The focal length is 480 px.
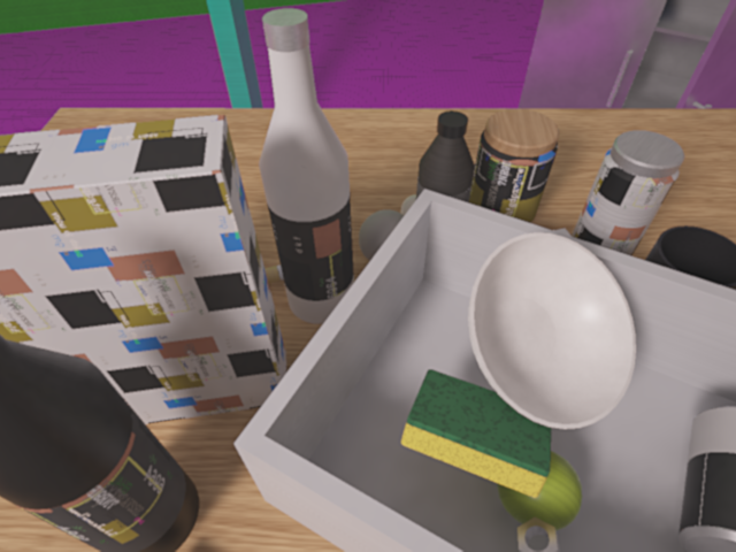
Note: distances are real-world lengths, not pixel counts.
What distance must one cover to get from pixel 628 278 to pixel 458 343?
0.170 metres

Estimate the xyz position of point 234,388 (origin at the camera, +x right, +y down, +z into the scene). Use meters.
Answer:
(-0.119, 0.100, 0.429)

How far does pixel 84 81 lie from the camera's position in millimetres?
2370

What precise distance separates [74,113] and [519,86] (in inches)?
78.39

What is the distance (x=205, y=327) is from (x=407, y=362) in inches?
8.43

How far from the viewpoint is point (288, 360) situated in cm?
49.7

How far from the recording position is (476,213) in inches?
18.27

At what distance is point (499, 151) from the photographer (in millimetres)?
544

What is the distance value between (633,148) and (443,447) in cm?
35.2

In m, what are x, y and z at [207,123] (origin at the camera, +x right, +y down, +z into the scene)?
(-0.097, -0.093, 0.294)

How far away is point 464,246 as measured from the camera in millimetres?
497

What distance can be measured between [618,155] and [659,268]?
130 millimetres

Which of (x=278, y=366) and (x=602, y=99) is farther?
(x=602, y=99)

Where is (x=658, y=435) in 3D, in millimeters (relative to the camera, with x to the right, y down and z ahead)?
(263, 144, 438)

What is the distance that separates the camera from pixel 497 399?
0.376 metres

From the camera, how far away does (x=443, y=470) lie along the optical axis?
0.419 metres

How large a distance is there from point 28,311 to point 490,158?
46.3 centimetres

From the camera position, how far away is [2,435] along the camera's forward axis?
224mm

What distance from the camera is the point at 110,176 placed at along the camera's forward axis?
260mm
